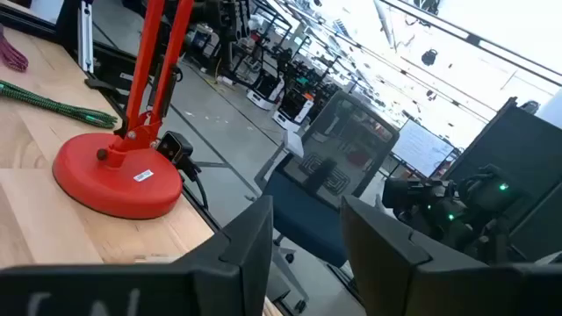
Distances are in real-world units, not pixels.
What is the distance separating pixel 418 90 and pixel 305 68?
65.00 inches

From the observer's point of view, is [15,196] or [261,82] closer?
[15,196]

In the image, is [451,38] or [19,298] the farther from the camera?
[451,38]

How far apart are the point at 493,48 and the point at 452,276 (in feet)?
15.398

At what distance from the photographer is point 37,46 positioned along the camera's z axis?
549 millimetres

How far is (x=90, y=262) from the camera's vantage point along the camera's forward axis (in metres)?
0.255

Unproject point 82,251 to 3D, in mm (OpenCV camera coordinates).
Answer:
(-185, 84, 259)

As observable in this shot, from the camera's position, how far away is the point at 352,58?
426.2 cm

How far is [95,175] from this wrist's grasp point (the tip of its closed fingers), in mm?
297

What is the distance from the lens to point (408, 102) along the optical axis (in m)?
4.086

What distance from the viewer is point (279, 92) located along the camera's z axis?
4216 mm

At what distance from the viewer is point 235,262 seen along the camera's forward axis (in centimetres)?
5.8

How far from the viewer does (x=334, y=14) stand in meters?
4.291

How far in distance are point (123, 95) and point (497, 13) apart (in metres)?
4.546

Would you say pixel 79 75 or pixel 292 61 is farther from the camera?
pixel 292 61

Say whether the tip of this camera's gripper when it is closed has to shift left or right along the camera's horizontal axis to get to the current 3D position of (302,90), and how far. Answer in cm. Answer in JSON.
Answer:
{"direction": "right", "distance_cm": 27.2}

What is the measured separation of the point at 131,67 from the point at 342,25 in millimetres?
4224

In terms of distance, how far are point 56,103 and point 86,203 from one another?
0.209 meters

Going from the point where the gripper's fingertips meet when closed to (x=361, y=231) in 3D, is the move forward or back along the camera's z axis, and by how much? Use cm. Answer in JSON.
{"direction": "back", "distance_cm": 2.4}

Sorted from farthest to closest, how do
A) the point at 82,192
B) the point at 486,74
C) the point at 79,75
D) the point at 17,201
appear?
the point at 486,74 → the point at 79,75 → the point at 82,192 → the point at 17,201

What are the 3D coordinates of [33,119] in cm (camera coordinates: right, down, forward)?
(-32.6, -5.3, 36.7)

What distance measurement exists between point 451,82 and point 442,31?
2.332 ft

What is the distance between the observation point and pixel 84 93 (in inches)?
19.88

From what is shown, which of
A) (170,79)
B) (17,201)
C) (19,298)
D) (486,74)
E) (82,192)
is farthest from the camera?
(486,74)

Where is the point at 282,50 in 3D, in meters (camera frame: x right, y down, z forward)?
(-0.015, -1.655, 4.263)

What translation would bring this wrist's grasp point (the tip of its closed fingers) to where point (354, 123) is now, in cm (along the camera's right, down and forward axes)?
(26.7, -16.5, 100.1)

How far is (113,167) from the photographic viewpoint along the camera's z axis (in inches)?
13.20
